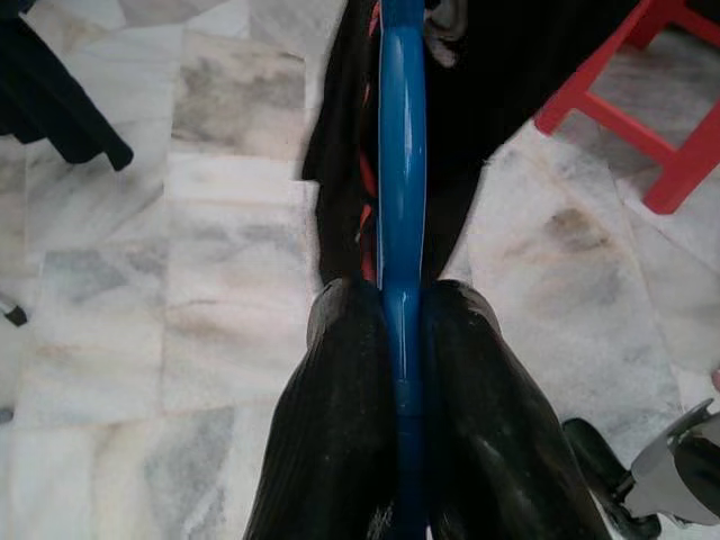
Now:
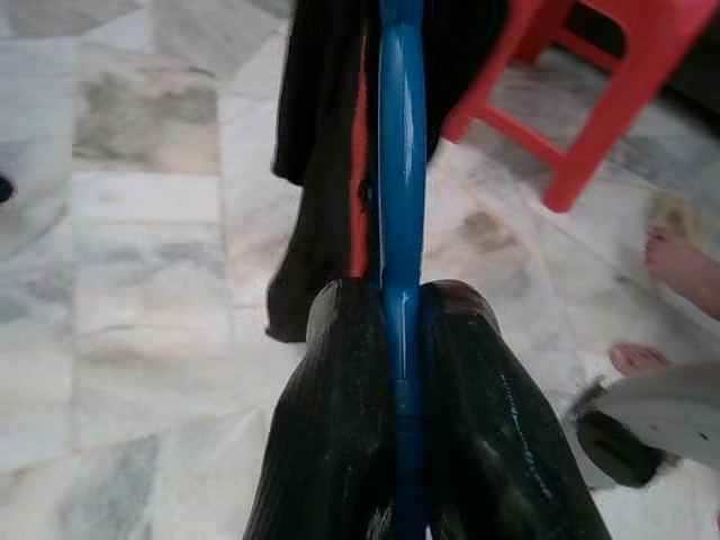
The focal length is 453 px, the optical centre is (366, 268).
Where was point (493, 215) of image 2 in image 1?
[584, 213]
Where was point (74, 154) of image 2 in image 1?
[172, 136]
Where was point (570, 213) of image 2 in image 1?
[675, 215]
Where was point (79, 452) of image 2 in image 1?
[164, 415]
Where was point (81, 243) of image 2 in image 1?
[174, 220]
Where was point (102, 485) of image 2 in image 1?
[183, 448]
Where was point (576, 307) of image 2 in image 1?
[673, 319]
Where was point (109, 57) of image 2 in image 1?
[207, 43]
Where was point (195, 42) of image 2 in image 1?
[287, 27]
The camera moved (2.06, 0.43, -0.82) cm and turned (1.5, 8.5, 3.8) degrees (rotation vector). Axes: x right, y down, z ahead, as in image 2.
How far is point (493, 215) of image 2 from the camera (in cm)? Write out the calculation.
Match in image 1: (584, 213)
Lens distortion: small
Corrected for the turn = (584, 213) rotated by (-1.5, -8.5, -3.8) degrees = (502, 216)
Shift in x = 502 - 493 = 9 px, too small to triangulate
Depth: about 96.8 cm
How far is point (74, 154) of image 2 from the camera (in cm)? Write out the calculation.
Match in image 1: (172, 136)
Lens distortion: small
Corrected for the turn = (172, 136) rotated by (-1.5, -8.5, -3.8) degrees = (79, 155)
Shift in x = 79 - 74 = 5 px, too small to triangulate
Depth: about 92.7 cm
